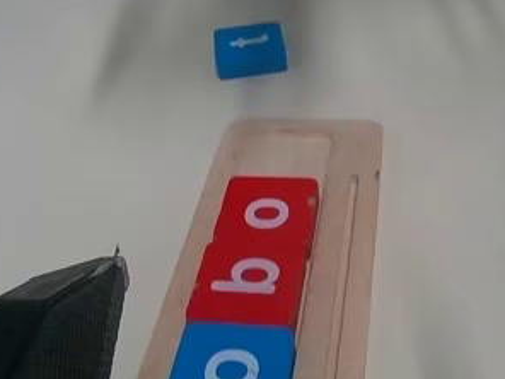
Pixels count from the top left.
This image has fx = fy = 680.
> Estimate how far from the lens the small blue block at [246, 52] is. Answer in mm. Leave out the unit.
288
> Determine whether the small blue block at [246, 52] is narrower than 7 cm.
Yes.
